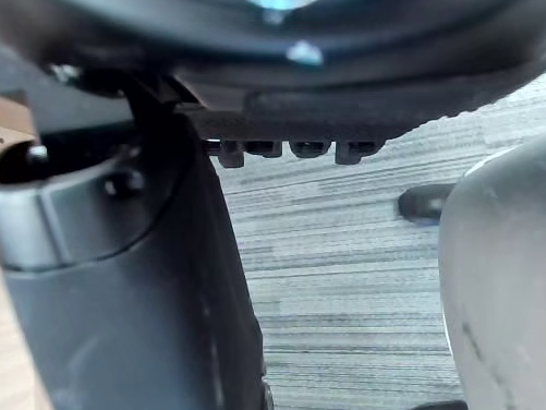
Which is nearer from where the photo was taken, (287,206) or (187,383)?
(187,383)

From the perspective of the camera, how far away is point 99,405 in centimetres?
5.9

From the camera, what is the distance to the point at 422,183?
1.893ft

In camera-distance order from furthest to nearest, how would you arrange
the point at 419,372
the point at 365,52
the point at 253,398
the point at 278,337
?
1. the point at 278,337
2. the point at 419,372
3. the point at 253,398
4. the point at 365,52

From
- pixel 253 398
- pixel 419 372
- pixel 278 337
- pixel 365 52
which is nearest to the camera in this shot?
pixel 365 52

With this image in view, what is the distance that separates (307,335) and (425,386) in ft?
0.67

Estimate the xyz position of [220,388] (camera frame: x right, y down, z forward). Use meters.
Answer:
(-0.011, 0.040, 0.069)

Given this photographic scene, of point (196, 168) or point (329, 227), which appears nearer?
point (196, 168)

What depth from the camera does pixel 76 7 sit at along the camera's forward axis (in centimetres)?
4.0

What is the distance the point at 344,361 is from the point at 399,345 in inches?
3.88

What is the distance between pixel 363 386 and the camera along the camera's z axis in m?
0.56

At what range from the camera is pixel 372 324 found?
572 mm

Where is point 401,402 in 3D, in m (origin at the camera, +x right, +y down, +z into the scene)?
(0.215, 0.332, 0.544)

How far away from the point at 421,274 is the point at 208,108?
0.58m

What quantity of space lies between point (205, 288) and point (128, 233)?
0.02 m

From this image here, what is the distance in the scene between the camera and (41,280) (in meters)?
0.05

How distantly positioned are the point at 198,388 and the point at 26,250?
0.133ft

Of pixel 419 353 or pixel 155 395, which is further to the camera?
pixel 419 353

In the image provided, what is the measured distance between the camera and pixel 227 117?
0.227 feet

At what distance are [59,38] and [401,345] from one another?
624 mm

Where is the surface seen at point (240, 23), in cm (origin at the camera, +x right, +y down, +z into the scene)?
(-0.4, -2.3, 4.3)

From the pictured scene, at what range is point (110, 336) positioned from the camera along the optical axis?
54mm

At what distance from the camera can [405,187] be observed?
584 millimetres
